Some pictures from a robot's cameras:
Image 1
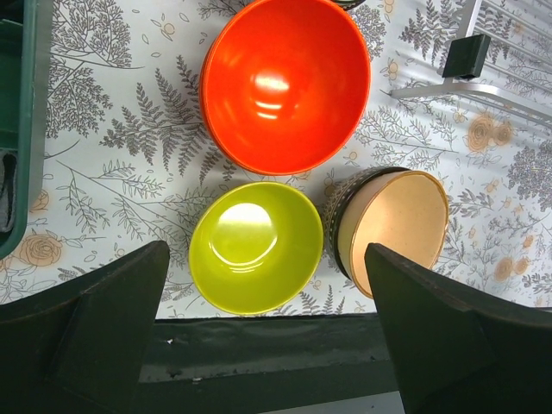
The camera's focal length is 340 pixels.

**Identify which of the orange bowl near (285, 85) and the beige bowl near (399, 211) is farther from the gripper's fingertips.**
the beige bowl

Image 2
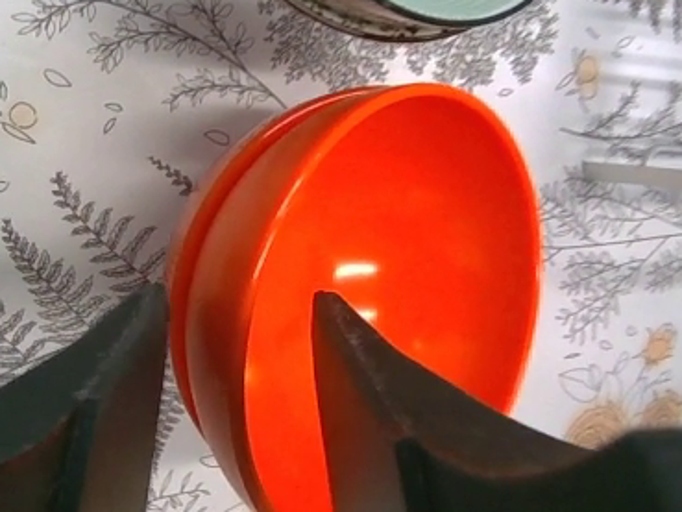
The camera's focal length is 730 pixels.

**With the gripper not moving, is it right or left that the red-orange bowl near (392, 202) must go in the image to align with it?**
left

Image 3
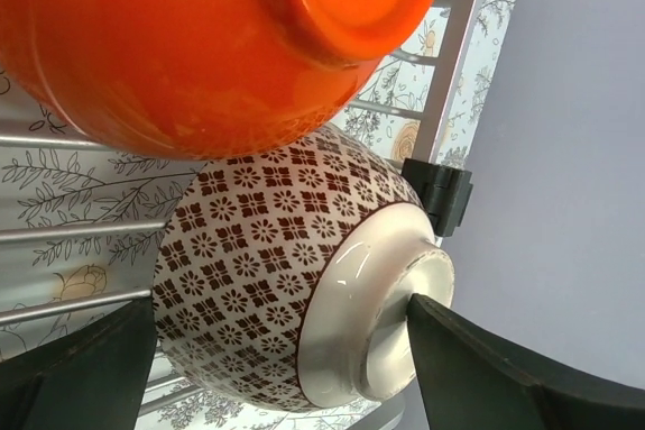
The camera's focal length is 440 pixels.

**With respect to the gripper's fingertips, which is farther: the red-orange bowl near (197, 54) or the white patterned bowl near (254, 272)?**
the red-orange bowl

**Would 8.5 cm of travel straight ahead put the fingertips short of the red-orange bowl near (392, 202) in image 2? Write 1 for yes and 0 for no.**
0

